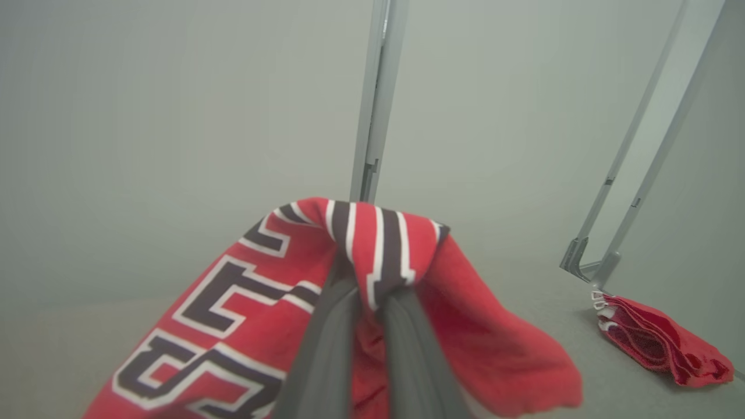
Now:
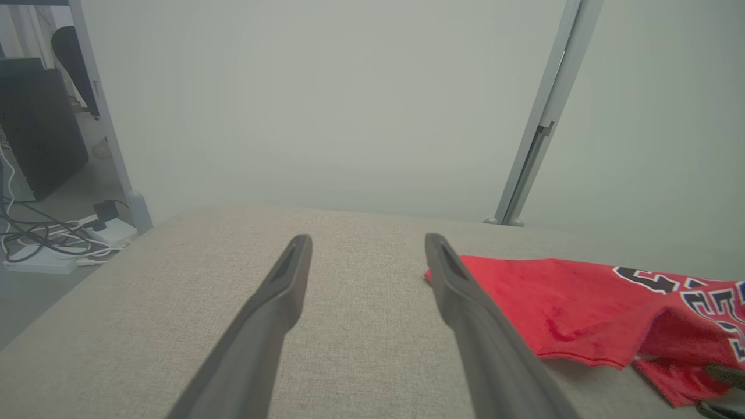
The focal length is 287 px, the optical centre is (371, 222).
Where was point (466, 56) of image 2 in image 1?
[276, 100]
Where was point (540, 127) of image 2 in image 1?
[367, 164]
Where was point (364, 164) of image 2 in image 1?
[178, 223]
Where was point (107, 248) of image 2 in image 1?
out of view
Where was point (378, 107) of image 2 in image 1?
[181, 158]
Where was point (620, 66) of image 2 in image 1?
[424, 107]
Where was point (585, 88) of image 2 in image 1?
[398, 127]
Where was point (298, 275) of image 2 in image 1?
moved
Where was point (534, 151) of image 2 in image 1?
[366, 188]
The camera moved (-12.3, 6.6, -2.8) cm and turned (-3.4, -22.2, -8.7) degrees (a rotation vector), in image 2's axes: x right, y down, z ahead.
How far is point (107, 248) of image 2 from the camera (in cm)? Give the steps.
In image 1: out of view, so can't triangulate
Depth ~ 87.7 cm
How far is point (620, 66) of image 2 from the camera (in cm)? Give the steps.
In image 1: (424, 107)
Lens distortion: too large to triangulate
Depth ~ 58.9 cm
